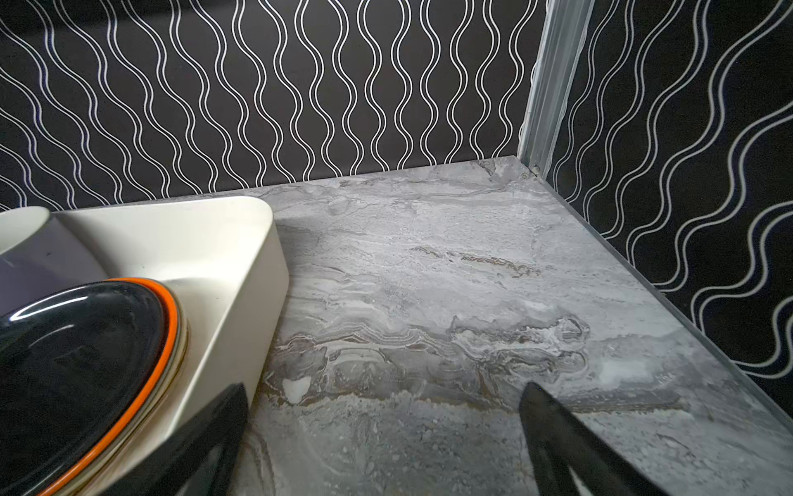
To be level with the black plate at (84, 342), the gripper must still advance 3.4 inches.
The approach depth from the fingertips to the orange plate at (166, 298) is about 4.5 inches.
The side offset from the fingertips to the black plate at (84, 342) works out to 8.3 inches to the left.
The sideways correction needed to align the end effector with the orange plate at (166, 298) is 6.5 inches to the left.
